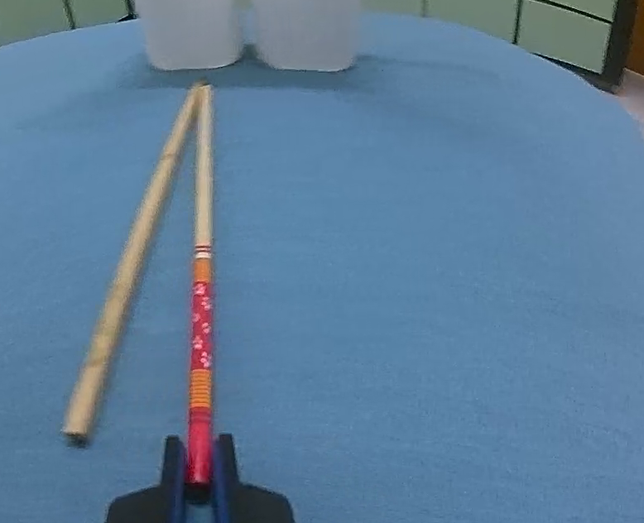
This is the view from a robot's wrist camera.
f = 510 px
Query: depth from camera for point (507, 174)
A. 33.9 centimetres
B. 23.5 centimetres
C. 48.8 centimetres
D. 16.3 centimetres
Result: B. 23.5 centimetres
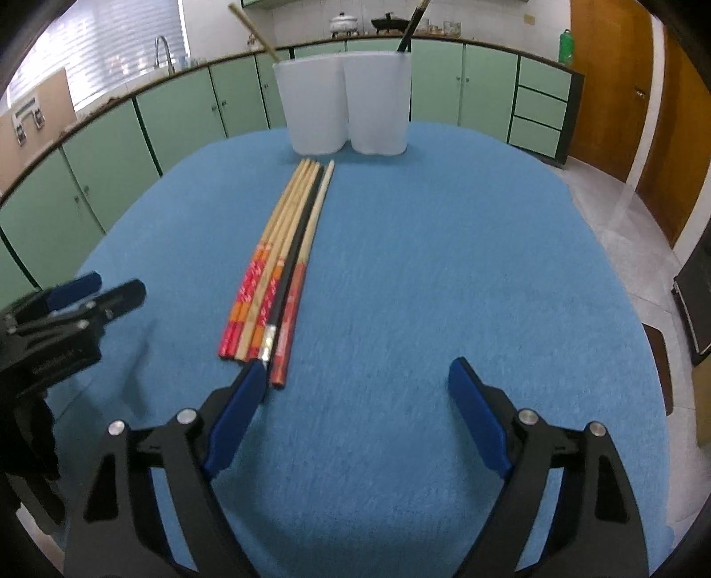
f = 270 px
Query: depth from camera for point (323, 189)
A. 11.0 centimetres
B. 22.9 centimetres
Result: B. 22.9 centimetres
